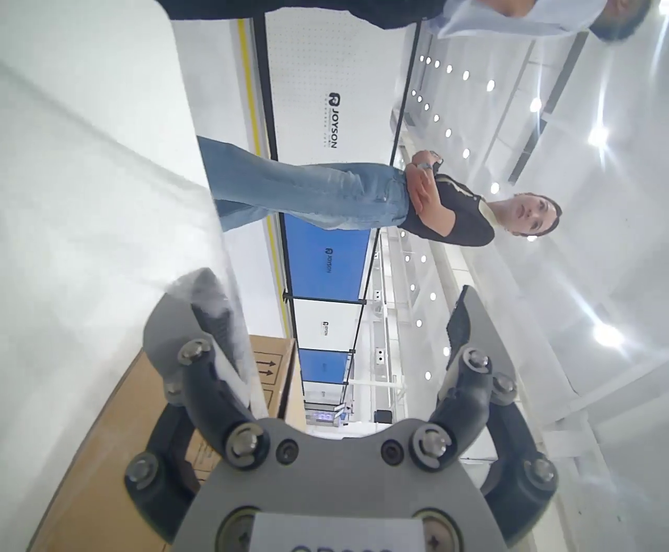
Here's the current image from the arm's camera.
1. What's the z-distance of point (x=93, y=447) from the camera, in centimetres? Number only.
19
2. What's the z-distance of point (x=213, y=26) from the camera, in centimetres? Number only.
123
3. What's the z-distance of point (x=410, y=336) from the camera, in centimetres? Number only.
675
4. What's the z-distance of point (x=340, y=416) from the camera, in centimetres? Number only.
580
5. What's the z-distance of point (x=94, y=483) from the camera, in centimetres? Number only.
18
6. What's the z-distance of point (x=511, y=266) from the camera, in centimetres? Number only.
513
